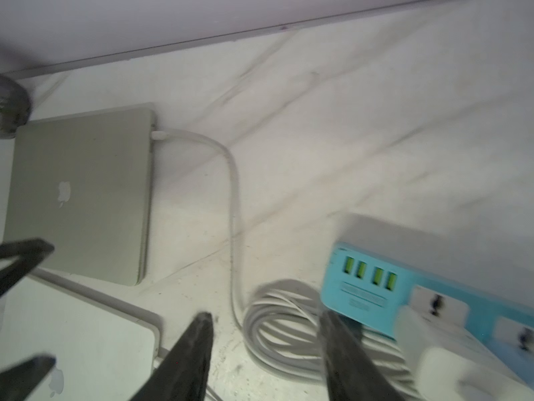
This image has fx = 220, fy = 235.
Am I, at my fingertips, closer than 4.9cm to the blue power strip? no
